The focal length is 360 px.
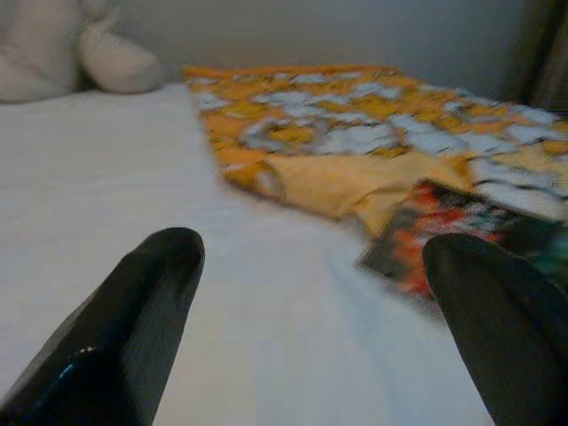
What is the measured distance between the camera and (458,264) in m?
0.088

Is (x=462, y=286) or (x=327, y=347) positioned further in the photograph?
(x=327, y=347)

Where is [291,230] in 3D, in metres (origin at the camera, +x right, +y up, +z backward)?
(0.004, -0.021, -0.421)

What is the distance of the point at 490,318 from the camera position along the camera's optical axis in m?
0.075

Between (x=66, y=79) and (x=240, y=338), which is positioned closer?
(x=240, y=338)

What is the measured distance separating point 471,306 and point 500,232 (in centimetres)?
31.5

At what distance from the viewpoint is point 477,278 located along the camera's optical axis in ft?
0.262

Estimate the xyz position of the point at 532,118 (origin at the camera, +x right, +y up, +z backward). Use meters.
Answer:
(0.536, 0.208, -0.793)

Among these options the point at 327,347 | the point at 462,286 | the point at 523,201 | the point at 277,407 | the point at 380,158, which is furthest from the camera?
the point at 380,158

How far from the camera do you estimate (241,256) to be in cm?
37.9

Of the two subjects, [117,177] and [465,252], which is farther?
[117,177]

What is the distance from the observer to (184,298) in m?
0.089

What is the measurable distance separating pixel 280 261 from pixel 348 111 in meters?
0.555

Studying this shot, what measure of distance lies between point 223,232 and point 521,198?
329 mm

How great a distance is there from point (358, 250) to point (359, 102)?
0.614 meters

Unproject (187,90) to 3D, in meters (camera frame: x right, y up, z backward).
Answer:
(-0.278, 0.338, -0.993)

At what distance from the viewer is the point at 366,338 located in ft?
0.958

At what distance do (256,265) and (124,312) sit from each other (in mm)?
308

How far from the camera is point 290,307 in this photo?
0.319 meters

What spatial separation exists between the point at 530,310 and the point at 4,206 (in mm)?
576

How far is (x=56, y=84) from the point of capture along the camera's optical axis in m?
0.937

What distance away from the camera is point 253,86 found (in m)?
1.006

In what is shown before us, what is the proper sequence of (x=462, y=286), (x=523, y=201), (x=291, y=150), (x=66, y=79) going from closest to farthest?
1. (x=462, y=286)
2. (x=523, y=201)
3. (x=291, y=150)
4. (x=66, y=79)
